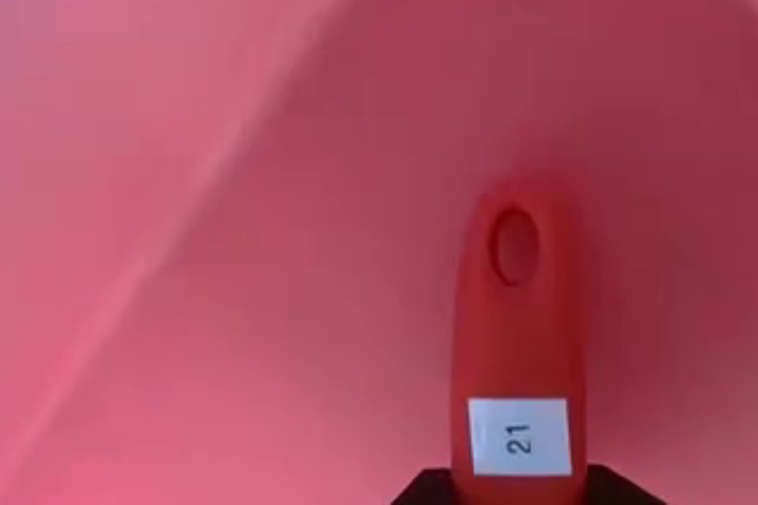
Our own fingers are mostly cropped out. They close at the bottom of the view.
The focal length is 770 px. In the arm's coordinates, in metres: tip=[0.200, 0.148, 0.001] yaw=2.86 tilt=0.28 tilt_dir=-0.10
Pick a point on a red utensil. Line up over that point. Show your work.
Red utensil: pixel (517, 378)
Where the gripper would land: (513, 494)
Offset right in the image ≈ 0.001 m
Offset up in the image ≈ 0.020 m
Image right, in the arm's axes = (cos(yaw), sin(yaw)) = (cos(2.86), sin(2.86)) = (-0.961, 0.278)
Image up, in the arm's axes = (-sin(yaw), cos(yaw)) = (-0.278, -0.961)
Move = offset right × image right + offset up × image up = 0.001 × (-0.961, 0.278) + 0.020 × (-0.278, -0.961) = (-0.007, -0.019) m
Goal = tip + move = (0.200, 0.148) + (-0.007, -0.019) = (0.193, 0.129) m
Distance to move = √((-0.007)² + (-0.019)²) = 0.02025 m
Lined up before moving (within 0.02 m)? 0.02025 ≥ 0.02, so no
